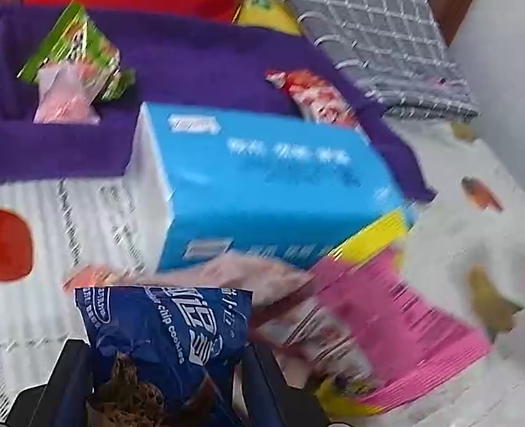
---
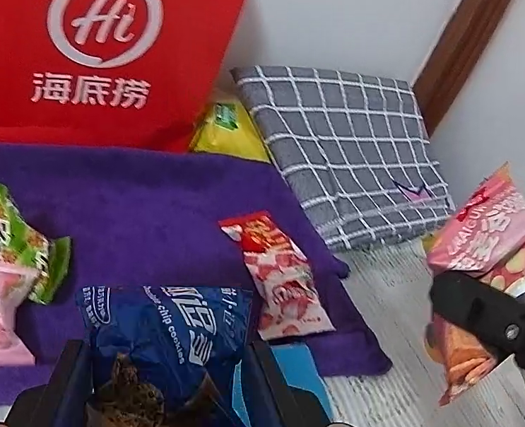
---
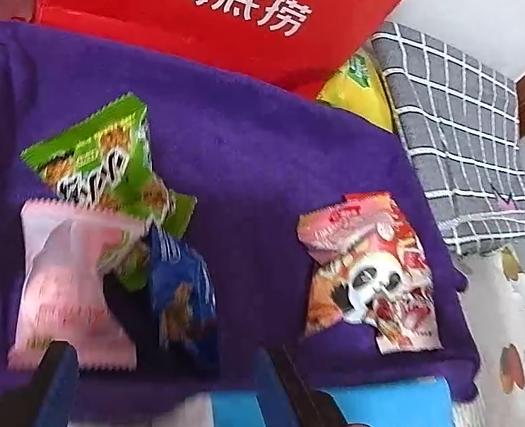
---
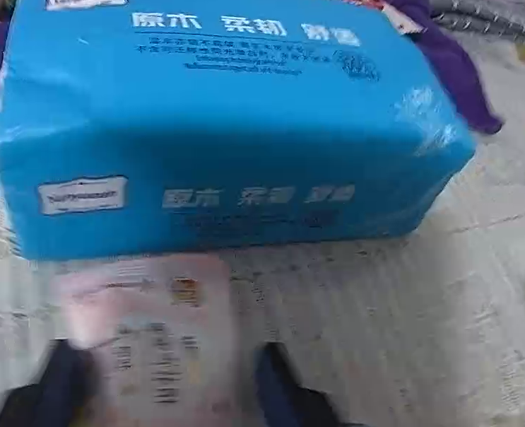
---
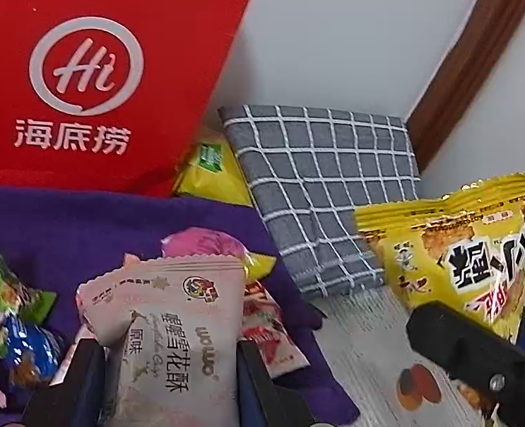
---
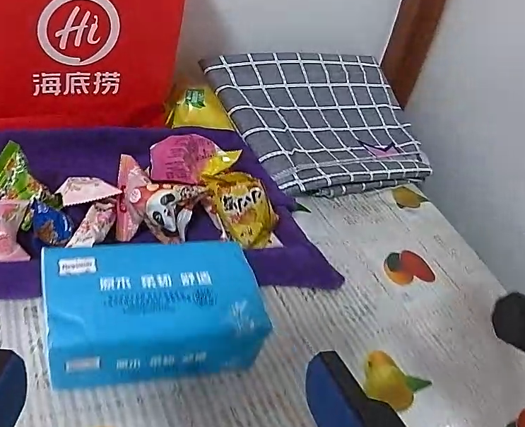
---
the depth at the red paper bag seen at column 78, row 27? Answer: 382 mm
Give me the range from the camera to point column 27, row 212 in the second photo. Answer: 311 mm
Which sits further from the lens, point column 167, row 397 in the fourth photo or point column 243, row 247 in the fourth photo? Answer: point column 243, row 247 in the fourth photo
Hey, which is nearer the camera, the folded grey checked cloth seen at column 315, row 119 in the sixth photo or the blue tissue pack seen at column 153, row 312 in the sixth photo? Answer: the blue tissue pack
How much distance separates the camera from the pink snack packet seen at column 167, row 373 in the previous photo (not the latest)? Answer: 102 mm
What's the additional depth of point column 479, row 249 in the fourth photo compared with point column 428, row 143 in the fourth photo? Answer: 59 mm
